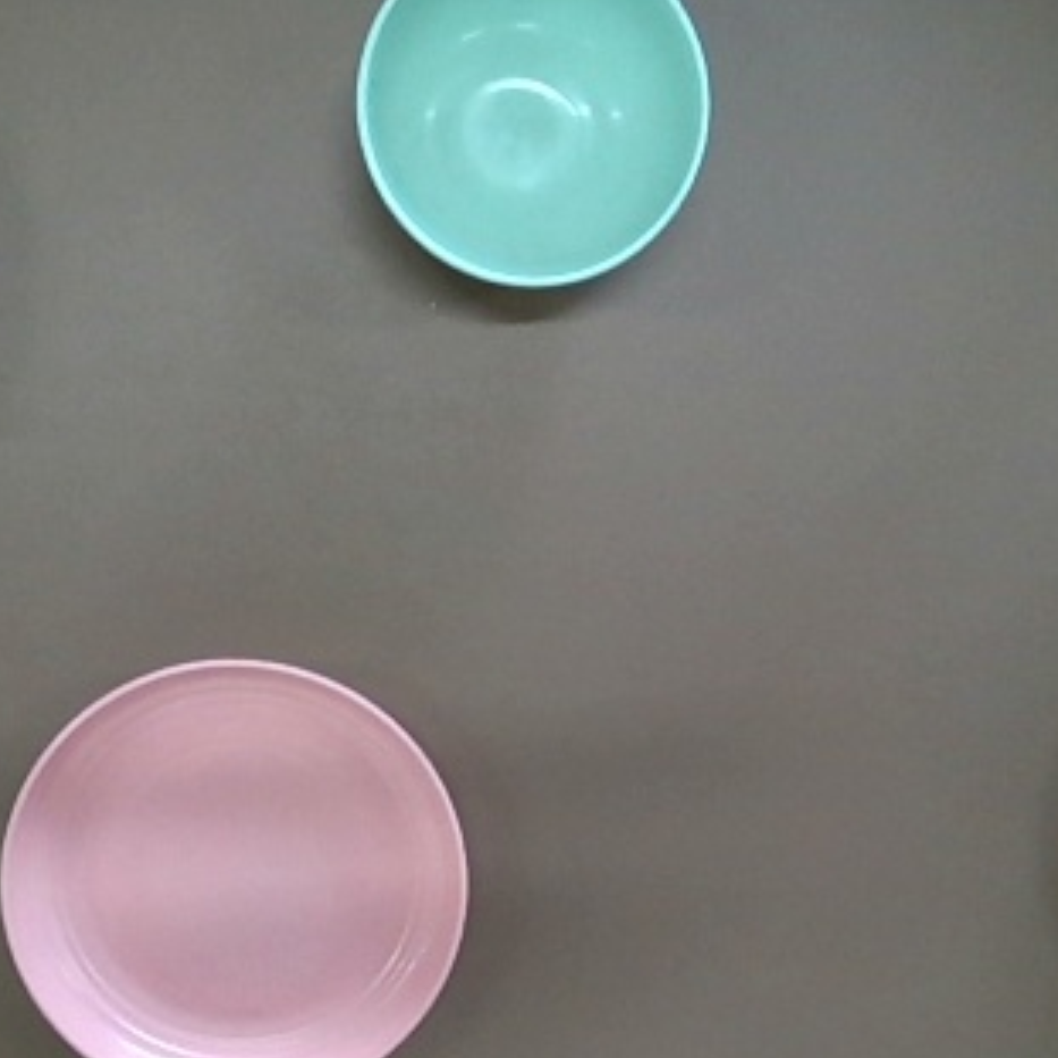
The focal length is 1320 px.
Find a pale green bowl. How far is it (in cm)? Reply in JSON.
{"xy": [535, 103], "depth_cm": 53.7}
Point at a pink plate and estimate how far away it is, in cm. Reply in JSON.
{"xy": [233, 845], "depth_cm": 58.5}
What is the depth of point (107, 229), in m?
0.552
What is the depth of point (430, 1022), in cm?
60.0
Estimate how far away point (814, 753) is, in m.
0.591
